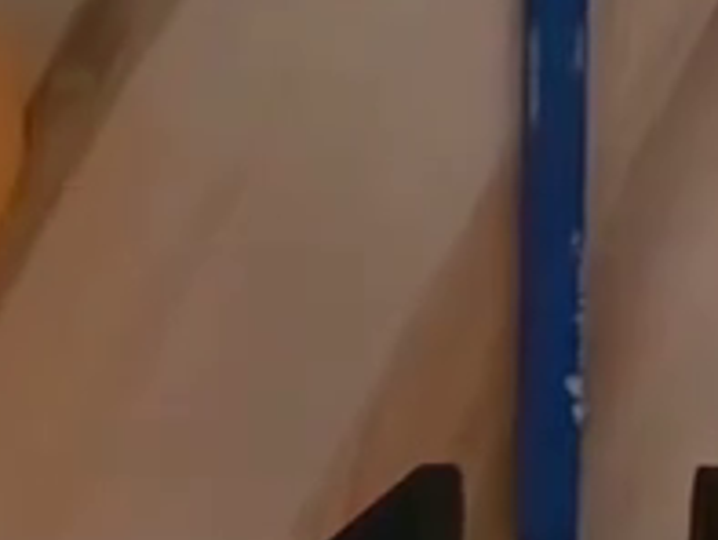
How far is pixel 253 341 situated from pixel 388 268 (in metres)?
0.02

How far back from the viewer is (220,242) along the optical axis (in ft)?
0.47

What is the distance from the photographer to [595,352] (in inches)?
5.64

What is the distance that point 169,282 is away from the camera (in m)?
0.14

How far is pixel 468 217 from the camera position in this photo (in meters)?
0.14

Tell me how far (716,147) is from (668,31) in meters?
0.01

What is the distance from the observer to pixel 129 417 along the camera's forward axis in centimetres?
14.5

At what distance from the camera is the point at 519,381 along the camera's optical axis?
14.1 centimetres

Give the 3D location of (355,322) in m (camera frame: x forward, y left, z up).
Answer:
(0.144, 0.000, -0.007)

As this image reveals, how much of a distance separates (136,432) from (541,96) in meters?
0.06

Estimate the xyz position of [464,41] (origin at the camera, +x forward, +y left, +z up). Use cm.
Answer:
(14.4, -1.3, 2.7)

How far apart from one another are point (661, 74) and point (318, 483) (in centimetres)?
6.5

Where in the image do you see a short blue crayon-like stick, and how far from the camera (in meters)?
(555, 209), 0.139 meters

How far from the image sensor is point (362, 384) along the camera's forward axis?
14.4 cm

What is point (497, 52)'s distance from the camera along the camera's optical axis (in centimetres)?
14.3
